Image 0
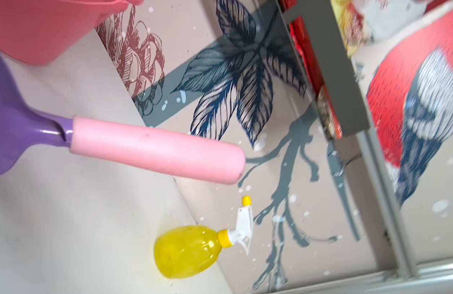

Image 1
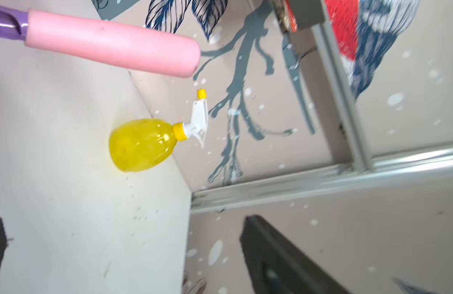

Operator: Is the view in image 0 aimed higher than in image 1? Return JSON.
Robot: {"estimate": "yes"}
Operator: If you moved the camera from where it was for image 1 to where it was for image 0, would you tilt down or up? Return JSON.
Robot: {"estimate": "up"}
